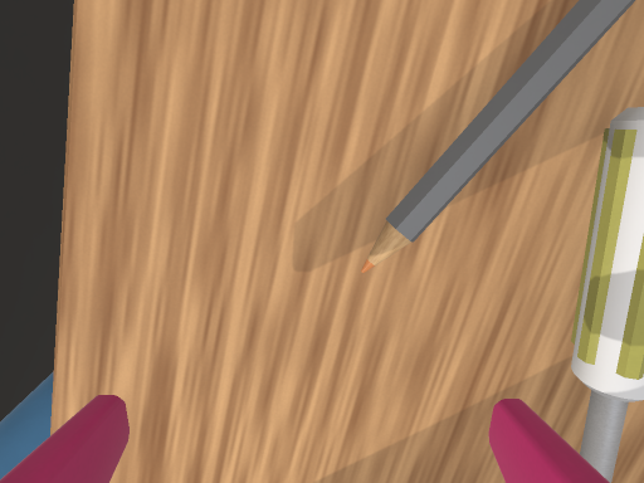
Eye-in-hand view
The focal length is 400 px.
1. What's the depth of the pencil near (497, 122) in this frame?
98 millimetres
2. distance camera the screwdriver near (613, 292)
104 millimetres
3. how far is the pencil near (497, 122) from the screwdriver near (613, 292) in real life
54 millimetres
